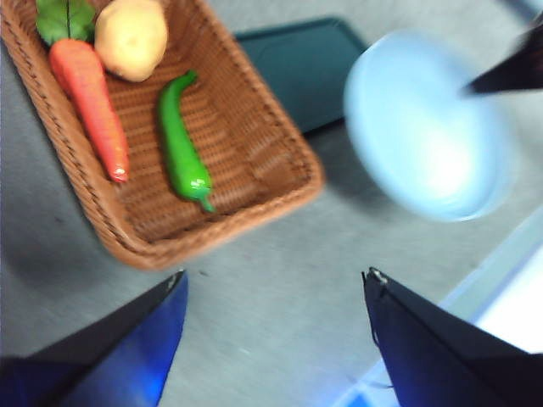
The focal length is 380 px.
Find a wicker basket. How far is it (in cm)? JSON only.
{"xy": [280, 144], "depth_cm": 36.7}
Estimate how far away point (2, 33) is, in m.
0.30
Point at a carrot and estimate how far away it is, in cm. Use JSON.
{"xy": [88, 85], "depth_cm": 32.9}
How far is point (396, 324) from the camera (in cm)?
10.2
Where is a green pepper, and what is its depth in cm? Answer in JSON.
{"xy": [181, 142], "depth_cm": 34.0}
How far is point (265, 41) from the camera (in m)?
0.50
